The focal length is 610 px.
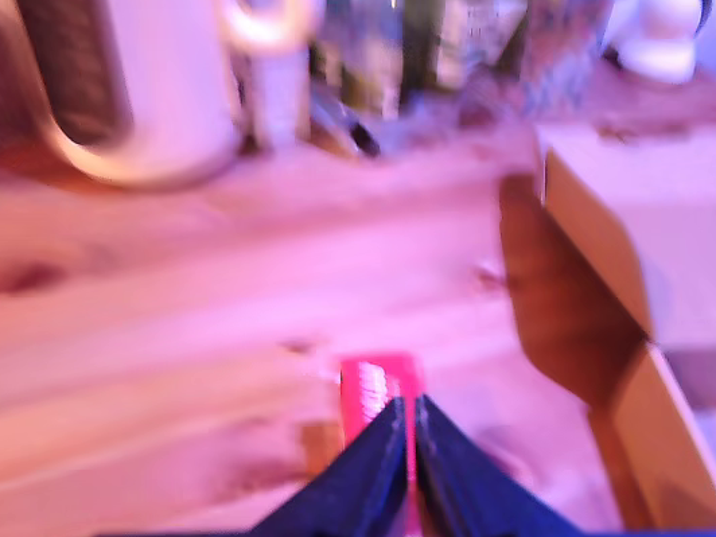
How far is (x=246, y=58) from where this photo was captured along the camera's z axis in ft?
1.466

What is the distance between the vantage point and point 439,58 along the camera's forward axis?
0.462 meters

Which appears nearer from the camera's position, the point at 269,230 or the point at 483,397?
the point at 483,397

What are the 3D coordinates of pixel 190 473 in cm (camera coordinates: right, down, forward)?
(-8.9, 10.9, 32.5)

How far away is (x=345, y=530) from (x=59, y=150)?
0.546 meters

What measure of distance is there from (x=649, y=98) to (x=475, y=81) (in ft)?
0.853

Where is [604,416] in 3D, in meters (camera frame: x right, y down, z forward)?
(0.147, 0.089, 0.356)

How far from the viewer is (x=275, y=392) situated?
1.191ft

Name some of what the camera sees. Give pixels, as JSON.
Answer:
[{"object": "carton", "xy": [378, 392]}]

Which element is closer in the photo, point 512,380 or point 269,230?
point 512,380

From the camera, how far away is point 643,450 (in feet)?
1.039

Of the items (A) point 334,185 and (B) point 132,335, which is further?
(A) point 334,185

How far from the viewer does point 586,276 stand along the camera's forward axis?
444 millimetres

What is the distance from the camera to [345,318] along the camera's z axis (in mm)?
407

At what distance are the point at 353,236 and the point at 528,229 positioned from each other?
0.462 ft

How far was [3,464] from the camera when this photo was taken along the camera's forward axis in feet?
1.072

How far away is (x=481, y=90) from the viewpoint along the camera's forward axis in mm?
527

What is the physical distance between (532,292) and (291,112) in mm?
252
